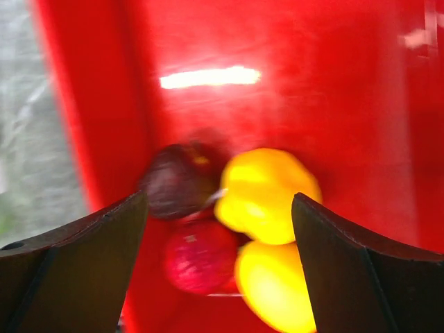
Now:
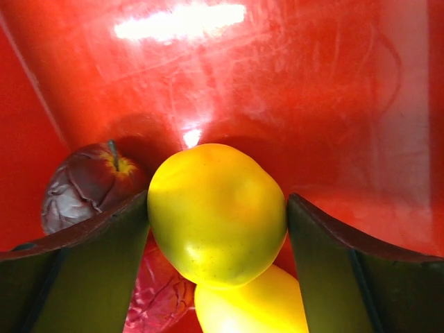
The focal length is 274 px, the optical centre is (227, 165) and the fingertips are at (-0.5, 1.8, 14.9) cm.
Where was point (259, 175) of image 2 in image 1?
[302, 169]
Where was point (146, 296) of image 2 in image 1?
[207, 255]
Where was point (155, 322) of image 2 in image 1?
[212, 276]
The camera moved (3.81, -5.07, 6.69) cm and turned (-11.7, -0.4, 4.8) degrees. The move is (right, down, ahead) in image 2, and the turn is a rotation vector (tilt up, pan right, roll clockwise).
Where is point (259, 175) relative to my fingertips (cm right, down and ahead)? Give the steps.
In image 1: (302, 169)
Lens distortion: small
With the camera's turn undone = (302, 169) rotated by (11.7, 0.4, -4.8) degrees = (303, 106)
Parallax in y = 106 - 175 = -69 px
Pixels from centre = 106 - 165 = -59 px
Depth = (focal length * move down - pixels from centre * move ahead) / parallax = (274 * (-5.07) - (-59) * 6.69) / (-69) = (-1389.18 - (-394.71)) / (-69) = -994.47 / (-69) = 14.4 cm
Right of the camera = (x - centre x) * depth / focal length = (259 - 227) * 14.4 / 274 = 1.7 cm
Down from the camera = (y - centre y) * depth / focal length = (175 - 165) * 14.4 / 274 = 0.5 cm
Offset = (right, down, depth) - fingertips = (1.7, 0.5, 14.4) - (-0.5, 1.8, 14.9) = (2.2, -1.3, -0.5) cm
Between the fingers? maybe
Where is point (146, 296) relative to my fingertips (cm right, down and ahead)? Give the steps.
In image 1: (207, 255)
Lens distortion: small
With the camera's turn undone = (207, 255) rotated by (11.7, 0.4, -4.8) degrees = (215, 197)
Parallax in y = 197 - 296 = -99 px
Pixels from centre = 197 - 165 = 32 px
Depth = (focal length * move down - pixels from centre * move ahead) / parallax = (274 * (-5.07) - 32 * 6.69) / (-99) = (-1389.18 - 214.08) / (-99) = -1603.26 / (-99) = 16.2 cm
Right of the camera: about -4.8 cm
Down from the camera: about 7.9 cm
Offset = (right, down, depth) - fingertips = (-4.8, 7.9, 16.2) - (-0.5, 1.8, 14.9) = (-4.3, 6.1, 1.3) cm
Between the fingers? no
